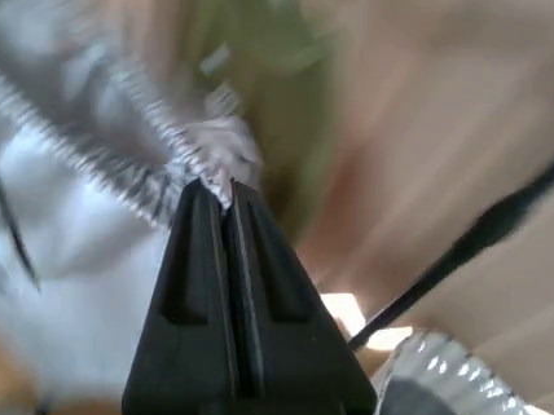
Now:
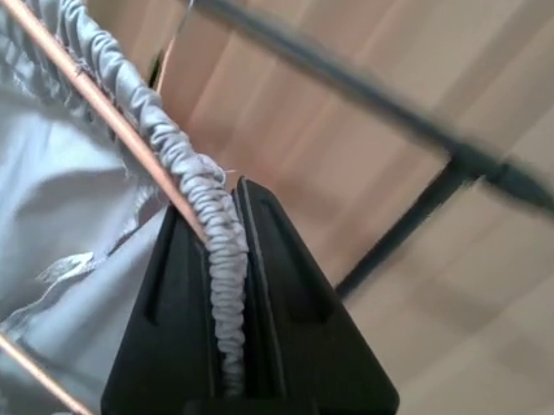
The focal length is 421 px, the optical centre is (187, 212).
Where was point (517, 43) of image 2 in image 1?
out of view
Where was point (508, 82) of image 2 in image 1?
out of view
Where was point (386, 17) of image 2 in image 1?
out of view
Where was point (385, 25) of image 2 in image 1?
out of view
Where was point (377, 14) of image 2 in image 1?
out of view
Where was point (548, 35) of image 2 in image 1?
out of view
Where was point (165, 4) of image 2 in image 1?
out of view
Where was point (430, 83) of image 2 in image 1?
out of view
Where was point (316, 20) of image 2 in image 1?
out of view
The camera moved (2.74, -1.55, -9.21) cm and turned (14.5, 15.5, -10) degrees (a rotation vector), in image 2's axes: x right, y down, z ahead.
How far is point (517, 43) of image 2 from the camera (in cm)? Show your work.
Same point in image 1: out of view, so can't triangulate
Depth ~ 55.2 cm
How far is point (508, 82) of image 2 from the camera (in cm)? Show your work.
Same point in image 1: out of view, so can't triangulate
Depth ~ 57.7 cm
